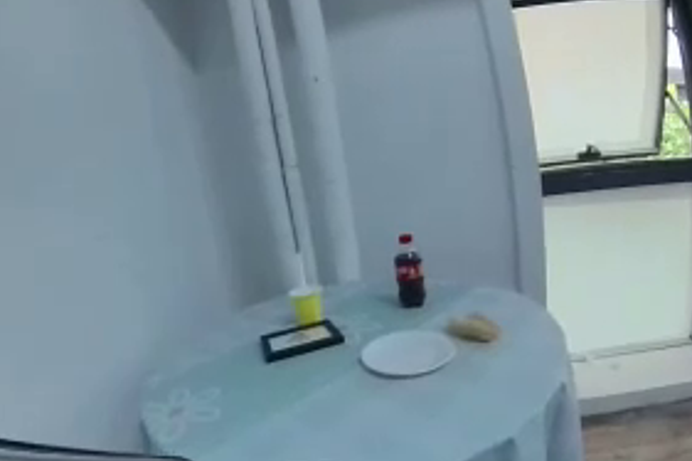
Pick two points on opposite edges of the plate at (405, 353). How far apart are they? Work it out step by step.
Actual size ≈ 15.1 cm
Opposite edges: (360, 353), (454, 353)
Size in pixels = 454 - 360 = 94 px
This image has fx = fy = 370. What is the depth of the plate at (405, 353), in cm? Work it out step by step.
Depth = focal length · actual size / size in pixels = 370 · 15.1 / 94 = 59.4 cm
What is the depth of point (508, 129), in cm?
104.9
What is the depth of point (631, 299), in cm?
134.2
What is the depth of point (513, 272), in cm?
118.0
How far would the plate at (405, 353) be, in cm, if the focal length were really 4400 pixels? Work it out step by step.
Depth = focal length · actual size / size in pixels = 4400 · 15.1 / 94 = 706.8 cm
